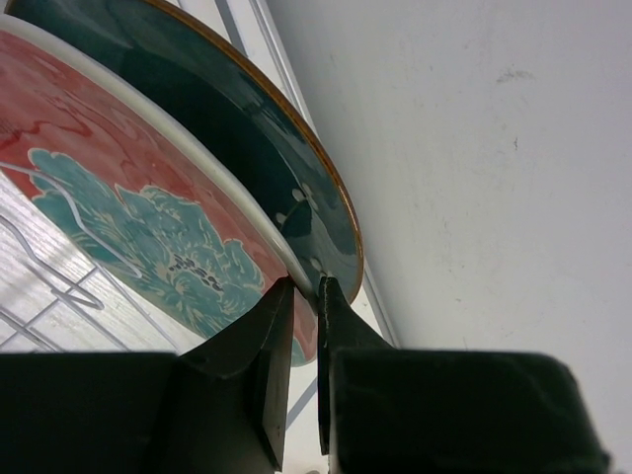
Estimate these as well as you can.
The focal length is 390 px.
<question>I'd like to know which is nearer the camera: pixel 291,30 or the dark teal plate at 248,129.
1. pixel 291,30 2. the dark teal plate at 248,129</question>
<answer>2</answer>
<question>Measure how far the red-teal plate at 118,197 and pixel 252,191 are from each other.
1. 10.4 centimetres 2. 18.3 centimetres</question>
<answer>1</answer>
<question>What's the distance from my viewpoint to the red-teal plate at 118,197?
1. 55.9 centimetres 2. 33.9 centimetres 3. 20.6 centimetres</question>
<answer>3</answer>
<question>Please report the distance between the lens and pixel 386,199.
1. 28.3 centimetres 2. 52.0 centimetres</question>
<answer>2</answer>
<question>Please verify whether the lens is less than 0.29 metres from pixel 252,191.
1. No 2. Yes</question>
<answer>2</answer>
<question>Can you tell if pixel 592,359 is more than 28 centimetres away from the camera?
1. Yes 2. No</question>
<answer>1</answer>
